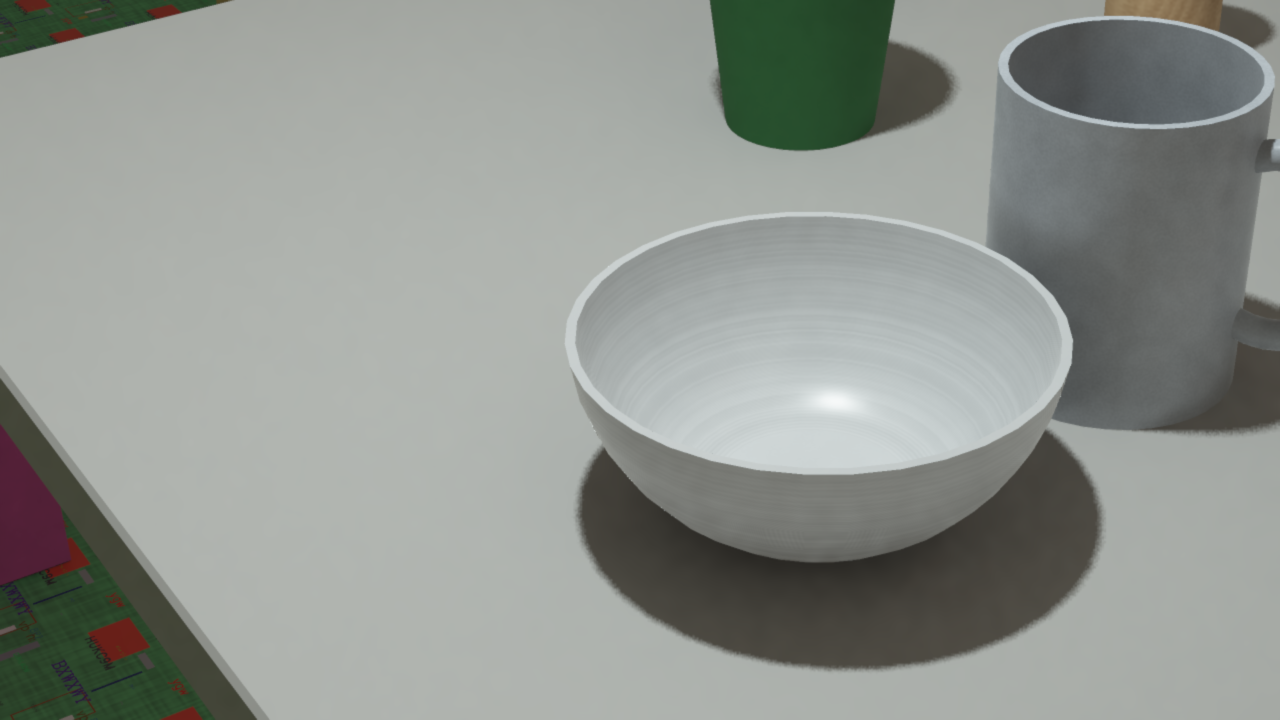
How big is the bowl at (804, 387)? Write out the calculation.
Actual size ~ 13.5 cm
Endpoints: (576, 387), (1063, 387)
Apparent size = 1063 - 576 = 487 px
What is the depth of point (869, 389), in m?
0.696
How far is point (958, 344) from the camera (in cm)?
68.3
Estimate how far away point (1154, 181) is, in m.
0.647
